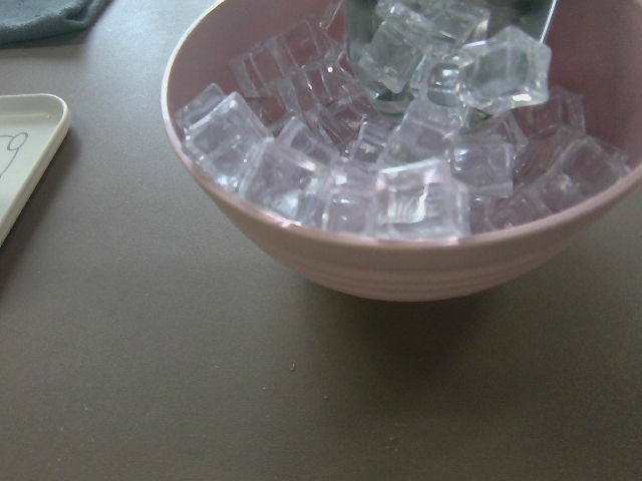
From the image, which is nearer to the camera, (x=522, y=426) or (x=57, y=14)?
(x=522, y=426)

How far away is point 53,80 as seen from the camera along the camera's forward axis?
0.374 metres

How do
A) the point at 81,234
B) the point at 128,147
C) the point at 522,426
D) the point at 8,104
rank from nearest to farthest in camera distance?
the point at 522,426 < the point at 81,234 < the point at 128,147 < the point at 8,104

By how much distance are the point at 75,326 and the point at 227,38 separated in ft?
0.535

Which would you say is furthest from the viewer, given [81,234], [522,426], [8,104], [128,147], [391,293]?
[8,104]

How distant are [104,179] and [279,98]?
139 mm

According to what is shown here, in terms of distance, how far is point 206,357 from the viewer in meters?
0.220

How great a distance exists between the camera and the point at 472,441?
18.7 cm

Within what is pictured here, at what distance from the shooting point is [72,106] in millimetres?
350

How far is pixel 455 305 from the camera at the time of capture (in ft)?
0.730

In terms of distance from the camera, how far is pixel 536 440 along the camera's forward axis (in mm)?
185

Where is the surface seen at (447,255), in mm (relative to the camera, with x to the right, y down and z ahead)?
(35, 3, 130)

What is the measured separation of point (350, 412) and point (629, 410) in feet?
0.370

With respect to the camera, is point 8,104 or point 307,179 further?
point 8,104

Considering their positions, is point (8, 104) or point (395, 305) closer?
point (395, 305)

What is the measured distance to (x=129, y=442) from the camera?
0.659 ft

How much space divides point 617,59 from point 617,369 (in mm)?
132

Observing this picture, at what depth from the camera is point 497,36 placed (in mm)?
178

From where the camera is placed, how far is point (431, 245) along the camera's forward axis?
0.414ft

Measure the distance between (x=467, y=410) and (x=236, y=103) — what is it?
6.11 inches

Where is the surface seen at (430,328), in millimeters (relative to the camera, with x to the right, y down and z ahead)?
(51, 40, 217)

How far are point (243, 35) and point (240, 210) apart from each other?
0.131m

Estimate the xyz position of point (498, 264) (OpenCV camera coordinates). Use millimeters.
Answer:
(53, 6, 141)
